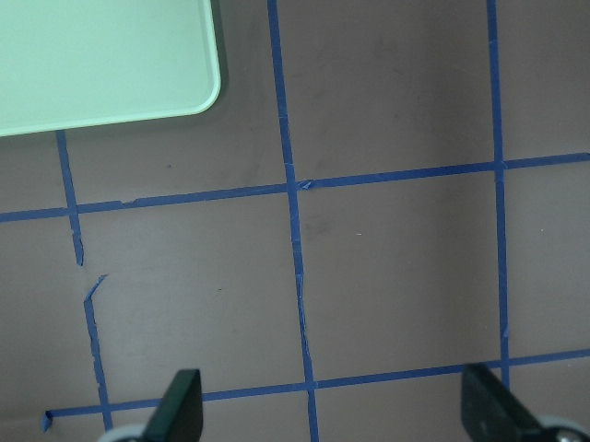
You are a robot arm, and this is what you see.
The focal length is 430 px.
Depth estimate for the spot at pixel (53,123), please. 453 mm
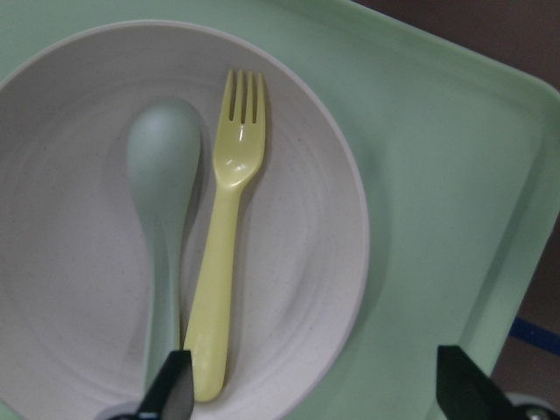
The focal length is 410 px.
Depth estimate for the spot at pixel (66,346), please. 207 mm
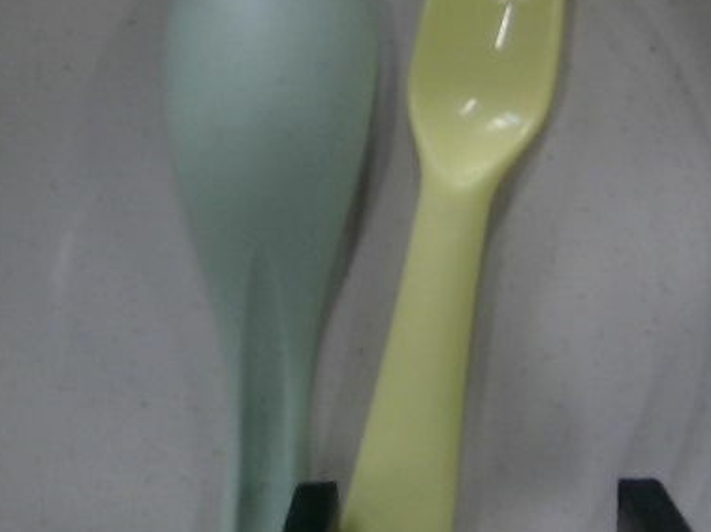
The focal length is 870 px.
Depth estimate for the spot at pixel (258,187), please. 150 mm
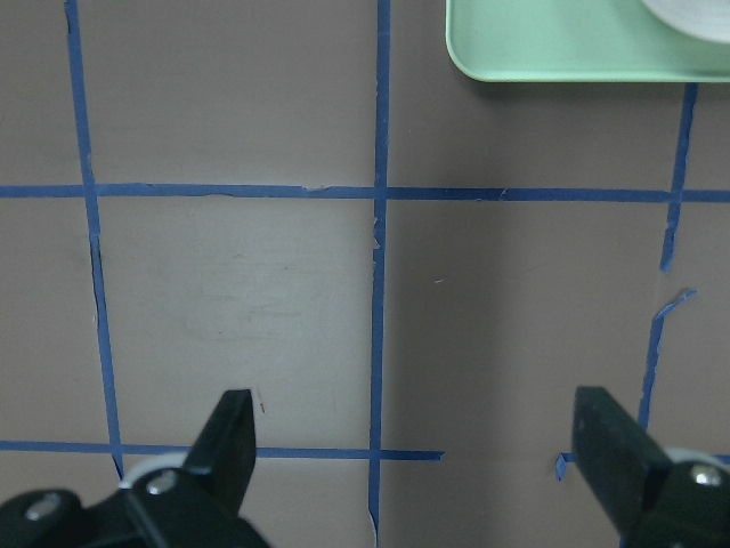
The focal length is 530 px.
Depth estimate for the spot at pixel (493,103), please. 416 mm
